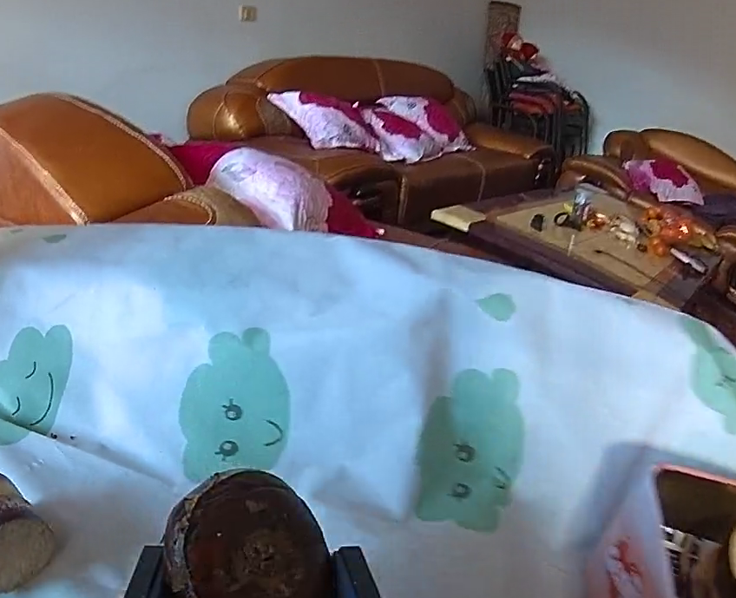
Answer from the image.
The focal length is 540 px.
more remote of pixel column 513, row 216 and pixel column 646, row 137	pixel column 646, row 137
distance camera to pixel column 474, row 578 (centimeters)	14.6
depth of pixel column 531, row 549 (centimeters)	16.8
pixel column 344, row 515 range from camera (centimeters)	16.9
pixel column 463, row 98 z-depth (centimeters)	358.3
